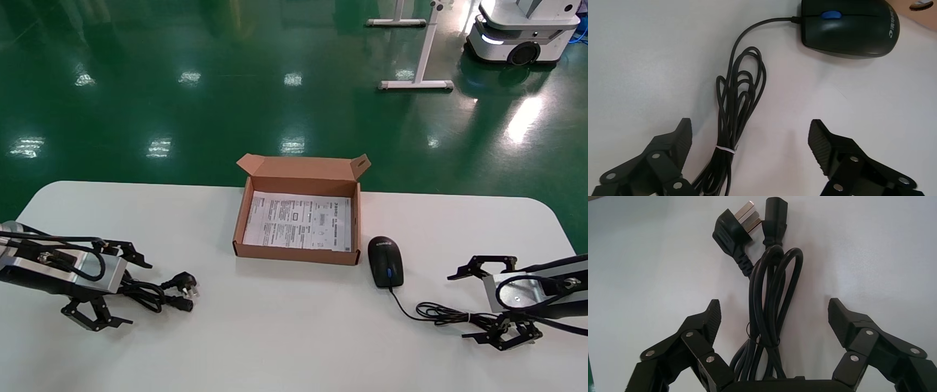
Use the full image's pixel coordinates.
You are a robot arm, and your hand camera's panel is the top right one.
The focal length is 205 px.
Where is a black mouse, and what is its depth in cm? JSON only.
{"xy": [846, 26], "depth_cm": 17.7}
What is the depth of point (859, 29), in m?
0.178
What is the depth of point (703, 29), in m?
0.170
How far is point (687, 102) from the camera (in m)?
0.166
